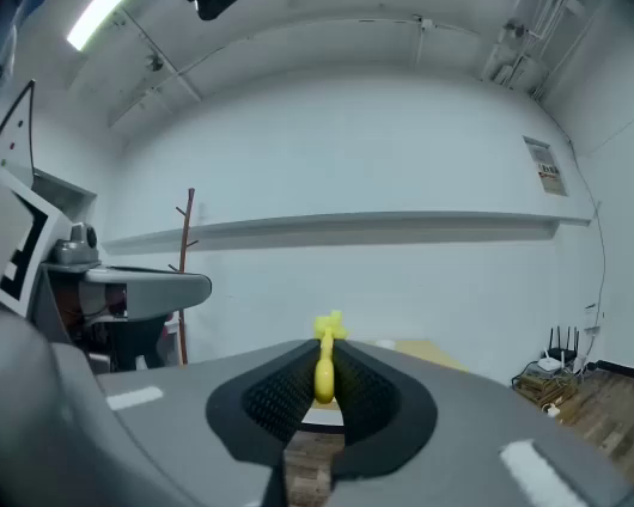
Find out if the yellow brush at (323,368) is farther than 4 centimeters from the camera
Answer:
Yes.
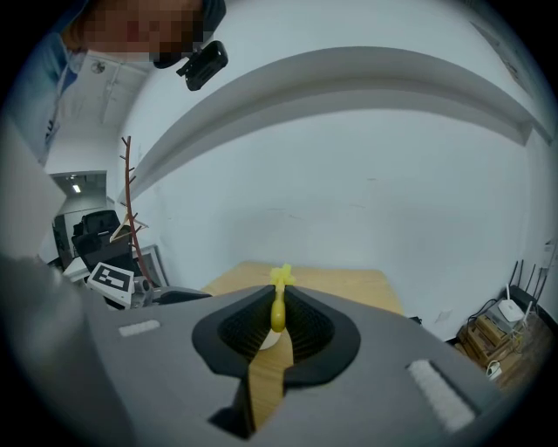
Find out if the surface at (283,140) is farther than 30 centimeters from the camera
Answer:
Yes.
